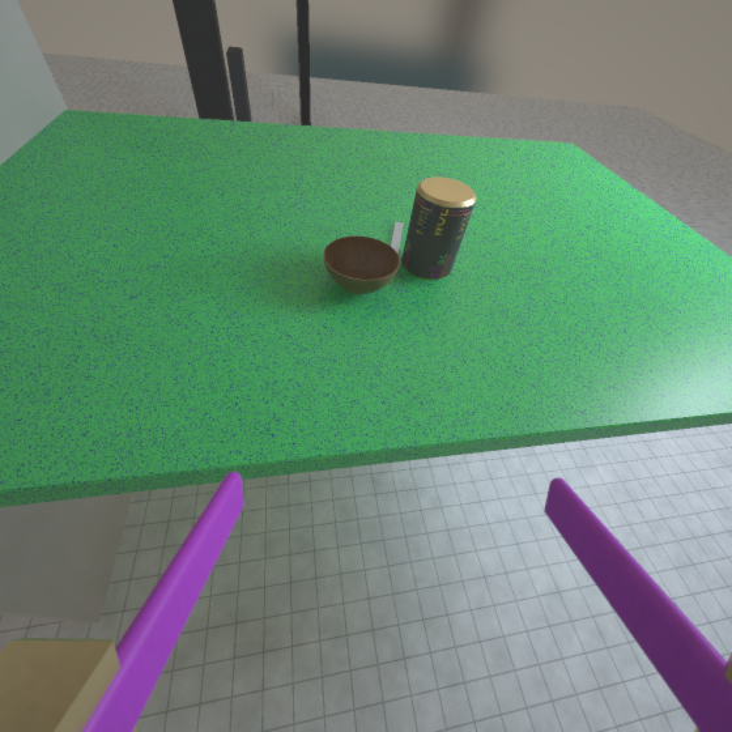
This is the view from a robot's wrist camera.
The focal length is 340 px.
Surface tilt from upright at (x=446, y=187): 90°
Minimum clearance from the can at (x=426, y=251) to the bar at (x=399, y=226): 8 mm
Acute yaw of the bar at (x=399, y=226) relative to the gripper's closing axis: 82°
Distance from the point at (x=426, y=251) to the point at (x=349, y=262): 105 mm
